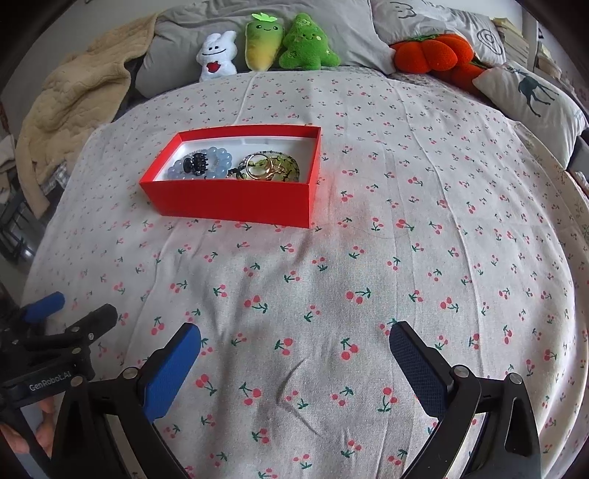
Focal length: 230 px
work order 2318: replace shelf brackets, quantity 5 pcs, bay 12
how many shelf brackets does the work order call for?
it calls for 5 pcs.
depth of the bedspread near column 368, row 240
Measure in cm. Format: JSON
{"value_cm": 19.2}
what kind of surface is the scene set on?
it's a bed covered with a white cloth with a small cherry print.
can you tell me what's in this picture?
a gripper reaches over a bed with a cherry-print cover, where an open box holds some beaded bands and bracelet-like items, with plush toys and pillows at the back.
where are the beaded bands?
inside the red box
